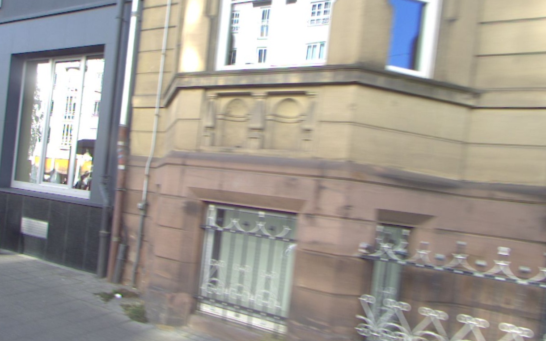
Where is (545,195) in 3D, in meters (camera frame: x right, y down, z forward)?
(2.34, 0.22, 4.09)

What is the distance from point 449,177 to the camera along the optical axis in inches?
170

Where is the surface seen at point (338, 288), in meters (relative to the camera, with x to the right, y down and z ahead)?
(0.55, 0.97, 3.77)

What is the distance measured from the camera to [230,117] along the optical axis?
15.4ft

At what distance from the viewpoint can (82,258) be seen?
21.0 ft

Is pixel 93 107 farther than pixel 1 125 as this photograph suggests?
Yes

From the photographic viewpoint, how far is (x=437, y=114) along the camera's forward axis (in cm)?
428

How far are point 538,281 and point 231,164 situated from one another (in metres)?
2.89

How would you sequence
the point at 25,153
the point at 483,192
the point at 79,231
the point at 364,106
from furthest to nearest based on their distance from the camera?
the point at 25,153 → the point at 79,231 → the point at 483,192 → the point at 364,106

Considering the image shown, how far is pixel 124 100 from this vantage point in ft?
20.1

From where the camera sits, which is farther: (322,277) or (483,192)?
(483,192)

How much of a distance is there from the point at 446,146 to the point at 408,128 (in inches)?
17.1

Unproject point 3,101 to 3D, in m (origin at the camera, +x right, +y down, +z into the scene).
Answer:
(-4.85, -1.21, 7.61)

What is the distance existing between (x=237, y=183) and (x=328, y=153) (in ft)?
2.99

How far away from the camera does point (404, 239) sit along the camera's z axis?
4380 millimetres

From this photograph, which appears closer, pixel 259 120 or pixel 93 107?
pixel 259 120

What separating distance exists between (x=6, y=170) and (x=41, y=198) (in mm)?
1374

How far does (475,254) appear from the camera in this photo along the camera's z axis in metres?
4.23

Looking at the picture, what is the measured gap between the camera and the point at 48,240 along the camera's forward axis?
22.1ft

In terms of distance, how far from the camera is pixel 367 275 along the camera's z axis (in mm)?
3867

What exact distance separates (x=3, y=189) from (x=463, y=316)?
287 inches

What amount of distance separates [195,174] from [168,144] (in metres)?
1.10

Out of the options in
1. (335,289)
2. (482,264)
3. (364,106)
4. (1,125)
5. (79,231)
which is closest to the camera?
(482,264)
